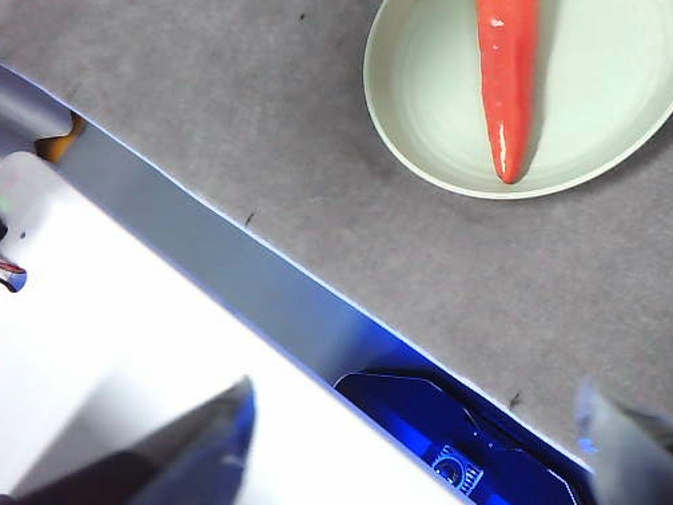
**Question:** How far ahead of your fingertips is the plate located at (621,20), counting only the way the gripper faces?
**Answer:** I'd say 27.7 cm.

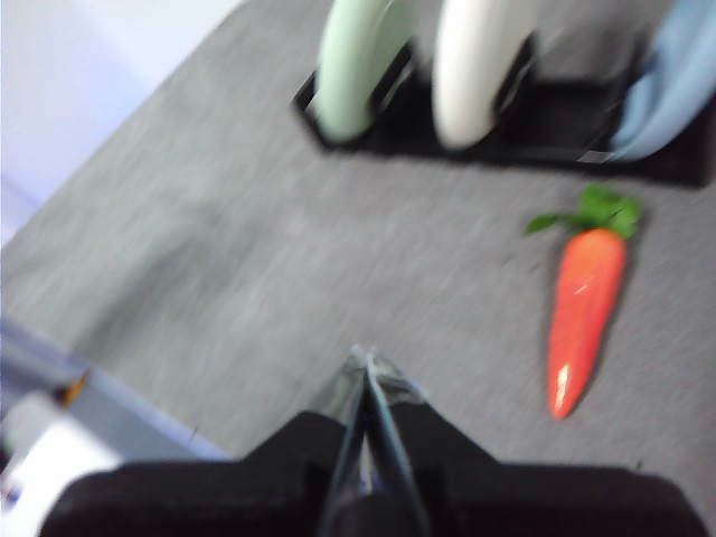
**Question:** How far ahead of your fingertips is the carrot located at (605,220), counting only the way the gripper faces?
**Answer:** I'd say 25.8 cm.

